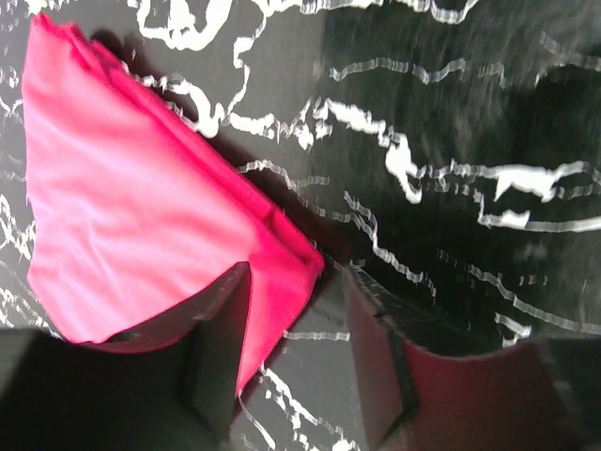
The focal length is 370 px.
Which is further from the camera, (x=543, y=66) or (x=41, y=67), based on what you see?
(x=41, y=67)

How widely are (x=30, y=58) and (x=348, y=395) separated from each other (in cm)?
24.8

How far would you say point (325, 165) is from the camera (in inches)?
5.81

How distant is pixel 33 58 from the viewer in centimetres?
20.3

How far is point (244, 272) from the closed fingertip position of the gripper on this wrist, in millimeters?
24

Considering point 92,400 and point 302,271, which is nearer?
point 92,400

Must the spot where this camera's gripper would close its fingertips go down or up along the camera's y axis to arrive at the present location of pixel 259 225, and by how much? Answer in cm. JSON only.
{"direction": "up", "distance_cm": 2.1}

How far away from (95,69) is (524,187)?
208 millimetres

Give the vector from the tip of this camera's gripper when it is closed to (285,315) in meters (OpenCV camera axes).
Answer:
(-0.005, 0.020, 0.016)

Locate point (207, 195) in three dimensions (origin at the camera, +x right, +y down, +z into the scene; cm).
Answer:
(-4.3, -1.5, 16.4)

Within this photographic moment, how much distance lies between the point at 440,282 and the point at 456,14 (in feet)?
0.284

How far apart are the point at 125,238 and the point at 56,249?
0.294ft

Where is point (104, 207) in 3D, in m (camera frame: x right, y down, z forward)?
(-0.114, -0.013, 0.210)

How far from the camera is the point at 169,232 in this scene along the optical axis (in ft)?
0.603

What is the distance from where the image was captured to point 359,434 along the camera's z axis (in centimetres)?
17.3

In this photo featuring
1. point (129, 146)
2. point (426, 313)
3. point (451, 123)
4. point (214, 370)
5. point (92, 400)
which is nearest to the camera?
point (92, 400)

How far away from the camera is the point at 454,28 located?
0.110m

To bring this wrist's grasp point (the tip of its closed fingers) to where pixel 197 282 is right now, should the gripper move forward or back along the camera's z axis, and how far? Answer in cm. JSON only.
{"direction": "forward", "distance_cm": 3.5}

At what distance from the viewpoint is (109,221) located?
21.1cm

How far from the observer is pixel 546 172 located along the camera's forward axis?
0.345 feet

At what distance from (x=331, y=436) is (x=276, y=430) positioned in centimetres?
4.1

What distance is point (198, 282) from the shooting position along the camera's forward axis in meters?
0.184

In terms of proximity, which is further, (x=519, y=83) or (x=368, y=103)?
(x=368, y=103)

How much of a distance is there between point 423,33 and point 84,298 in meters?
0.256

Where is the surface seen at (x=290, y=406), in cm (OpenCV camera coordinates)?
(-0.6, 9.6, 19.7)

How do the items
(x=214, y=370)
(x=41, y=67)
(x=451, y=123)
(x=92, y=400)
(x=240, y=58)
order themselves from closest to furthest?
(x=92, y=400), (x=214, y=370), (x=451, y=123), (x=240, y=58), (x=41, y=67)

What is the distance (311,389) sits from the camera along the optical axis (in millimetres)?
184
